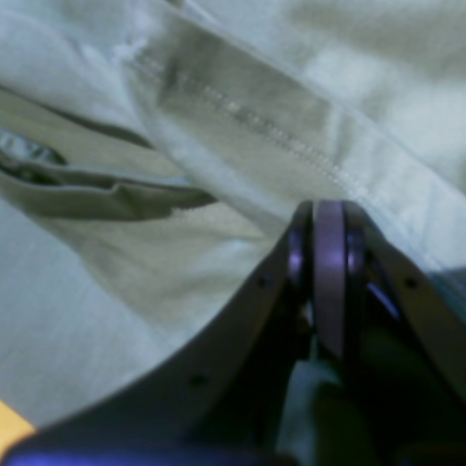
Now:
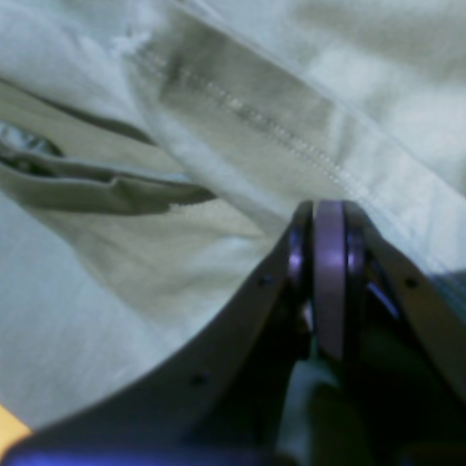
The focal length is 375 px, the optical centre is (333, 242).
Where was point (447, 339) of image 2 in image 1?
on the gripper
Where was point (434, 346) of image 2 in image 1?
on the gripper
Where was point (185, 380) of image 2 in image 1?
on the gripper
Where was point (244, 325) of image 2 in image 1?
on the gripper
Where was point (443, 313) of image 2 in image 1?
on the gripper
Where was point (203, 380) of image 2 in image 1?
on the gripper
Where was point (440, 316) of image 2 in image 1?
on the gripper
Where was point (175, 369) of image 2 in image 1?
on the gripper
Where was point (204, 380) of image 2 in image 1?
on the gripper
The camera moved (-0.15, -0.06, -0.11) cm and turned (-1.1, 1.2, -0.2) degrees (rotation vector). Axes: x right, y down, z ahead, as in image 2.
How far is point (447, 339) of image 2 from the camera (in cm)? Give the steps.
Same point in image 1: it moves with the camera, so can't triangulate
Depth by eye ≈ 6.8 cm
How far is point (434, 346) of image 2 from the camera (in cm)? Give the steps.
Same point in image 1: it moves with the camera, so can't triangulate
Depth by eye ≈ 6.6 cm
